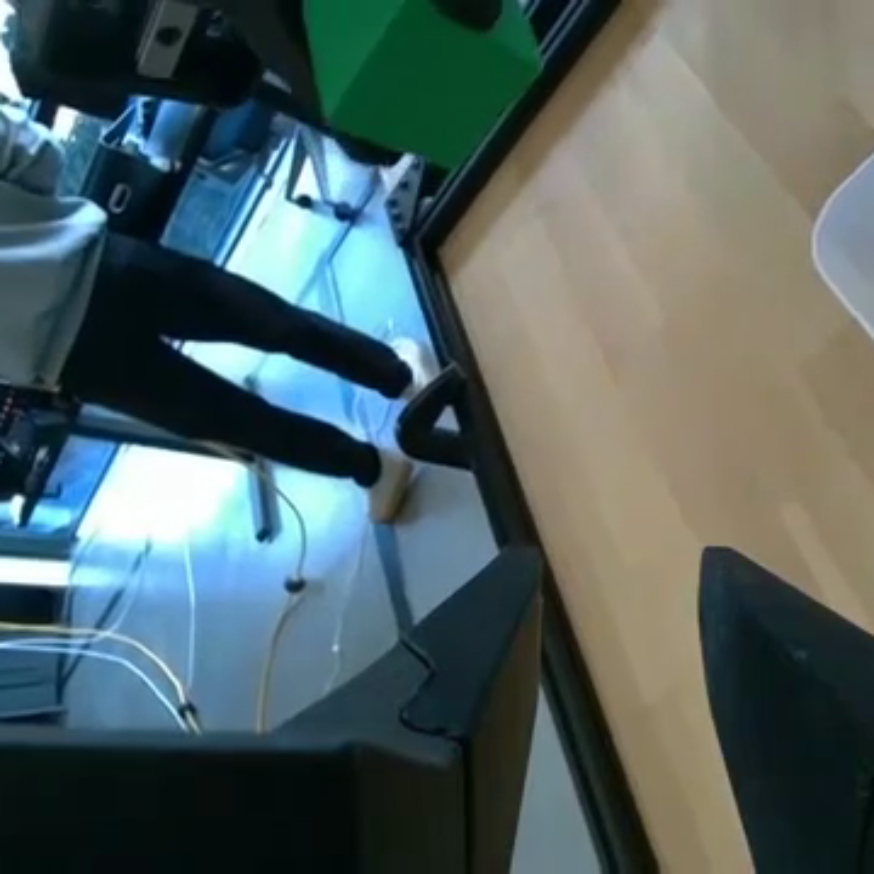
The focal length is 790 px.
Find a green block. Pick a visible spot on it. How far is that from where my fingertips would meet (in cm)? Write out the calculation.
Where the fingertips would meet: pixel (623, 583), depth ≈ 11.0 cm
Green block: pixel (423, 81), depth ≈ 14.2 cm
Forward = object depth − fingertip depth = 14.2 − 11.0 = 3.2 cm
Right of the fingertips ≈ -3.3 cm
Down from the fingertips ≈ -8.5 cm
Straight-line distance = √(forward² + right² + down²) = √(3.2² + (-3.3)² + (-8.5)²) = 9.7 cm
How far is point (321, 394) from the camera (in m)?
2.828
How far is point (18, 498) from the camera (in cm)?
238.9
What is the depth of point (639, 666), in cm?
42.1
